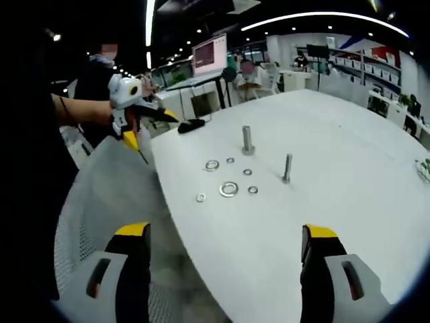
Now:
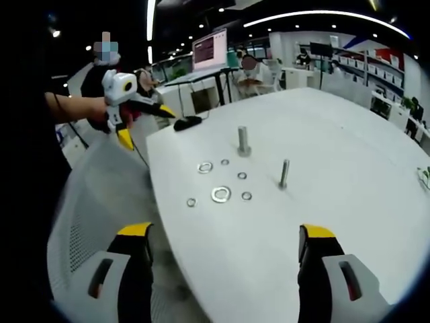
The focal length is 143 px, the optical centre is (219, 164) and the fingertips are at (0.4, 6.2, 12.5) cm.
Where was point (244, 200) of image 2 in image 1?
[251, 193]
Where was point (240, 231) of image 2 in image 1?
[248, 223]
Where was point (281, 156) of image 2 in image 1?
[283, 152]
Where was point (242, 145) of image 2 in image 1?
[246, 143]
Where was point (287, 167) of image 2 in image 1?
[290, 161]
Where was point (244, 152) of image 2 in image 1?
[248, 151]
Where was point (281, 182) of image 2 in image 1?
[284, 175]
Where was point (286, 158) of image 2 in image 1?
[289, 153]
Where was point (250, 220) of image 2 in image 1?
[257, 212]
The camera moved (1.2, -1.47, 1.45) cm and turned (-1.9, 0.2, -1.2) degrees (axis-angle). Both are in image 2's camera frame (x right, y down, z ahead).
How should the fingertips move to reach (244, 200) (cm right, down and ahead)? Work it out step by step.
Match in image 1: (251, 193)
Lens distortion: small
With the camera's turn undone = (251, 193) rotated by (1.9, -0.2, 1.2) degrees = (250, 189)
Disparity in y = 189 - 200 = -11 px
Pixels from centre = 189 - 164 = 25 px
Depth = (focal length · move down - pixels from centre · move ahead) / disparity = (143 · (-1.47) - 25 · 1.45) / (-11) = (-210.21 - 36.25) / (-11) = -246.46 / (-11) = 22.4 cm
Right of the camera ≈ 4.0 cm
Down from the camera ≈ 5.8 cm
Offset = (right, down, depth) - fingertips = (4.0, 5.8, 22.4) - (0.4, 6.2, 12.5) = (3.6, -0.4, 9.9) cm
Is that point where the fingertips would close? no
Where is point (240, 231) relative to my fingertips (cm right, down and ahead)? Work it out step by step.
Match in image 1: (248, 223)
Lens distortion: too large to triangulate
Estimated depth ≈ 18.8 cm
Right of the camera ≈ 3.0 cm
Down from the camera ≈ 9.6 cm
Offset = (right, down, depth) - fingertips = (3.0, 9.6, 18.8) - (0.4, 6.2, 12.5) = (2.6, 3.4, 6.3) cm
Is that point where the fingertips would close? no
